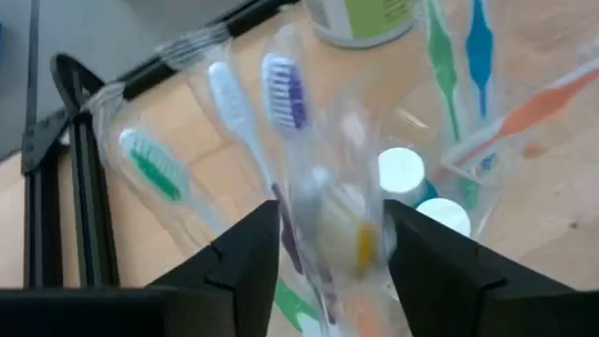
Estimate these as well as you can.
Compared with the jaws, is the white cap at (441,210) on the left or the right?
Right
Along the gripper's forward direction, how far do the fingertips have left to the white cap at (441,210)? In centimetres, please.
About 3.3 cm
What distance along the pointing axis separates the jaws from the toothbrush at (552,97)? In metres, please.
About 0.044 m
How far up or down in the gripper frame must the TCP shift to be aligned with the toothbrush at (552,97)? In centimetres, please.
2.6 cm up
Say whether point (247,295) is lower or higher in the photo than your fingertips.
Lower
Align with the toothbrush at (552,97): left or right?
Right
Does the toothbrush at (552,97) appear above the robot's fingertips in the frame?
Yes
